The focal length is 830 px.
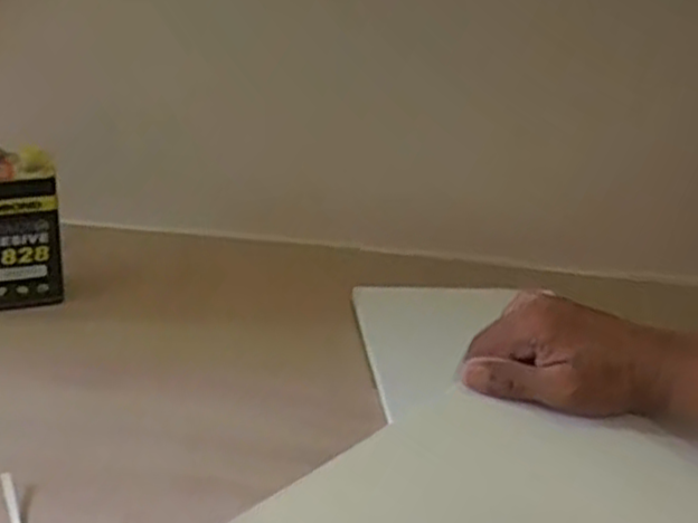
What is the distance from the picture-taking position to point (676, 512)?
51.8cm

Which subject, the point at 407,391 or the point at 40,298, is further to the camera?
the point at 40,298

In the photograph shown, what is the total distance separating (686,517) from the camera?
0.518 m

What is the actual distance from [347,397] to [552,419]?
0.782 meters

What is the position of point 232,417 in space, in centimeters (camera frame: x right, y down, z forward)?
(-17.9, 23.9, 127.3)

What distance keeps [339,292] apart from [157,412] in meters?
0.392

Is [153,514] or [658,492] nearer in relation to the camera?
[658,492]

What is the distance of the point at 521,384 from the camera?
1.774ft

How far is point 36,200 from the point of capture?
1320 millimetres

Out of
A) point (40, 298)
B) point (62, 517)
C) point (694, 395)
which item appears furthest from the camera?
point (40, 298)

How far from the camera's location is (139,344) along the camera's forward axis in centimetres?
139.9

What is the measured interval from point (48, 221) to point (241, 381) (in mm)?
409

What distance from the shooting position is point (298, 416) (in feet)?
4.216

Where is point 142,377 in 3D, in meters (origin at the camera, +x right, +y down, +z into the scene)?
(-0.345, 0.193, 1.379)

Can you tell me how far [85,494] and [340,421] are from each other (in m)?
0.396

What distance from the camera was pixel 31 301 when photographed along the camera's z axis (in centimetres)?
138.4

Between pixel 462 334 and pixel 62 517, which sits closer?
pixel 62 517

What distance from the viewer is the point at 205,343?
1.371m

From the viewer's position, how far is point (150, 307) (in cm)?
140.9

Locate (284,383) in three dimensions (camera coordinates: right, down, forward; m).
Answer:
(-0.101, 0.193, 1.309)

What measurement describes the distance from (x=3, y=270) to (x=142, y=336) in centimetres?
25.0

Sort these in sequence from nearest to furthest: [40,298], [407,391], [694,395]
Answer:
[694,395] < [407,391] < [40,298]

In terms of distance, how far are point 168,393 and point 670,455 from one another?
0.903 meters
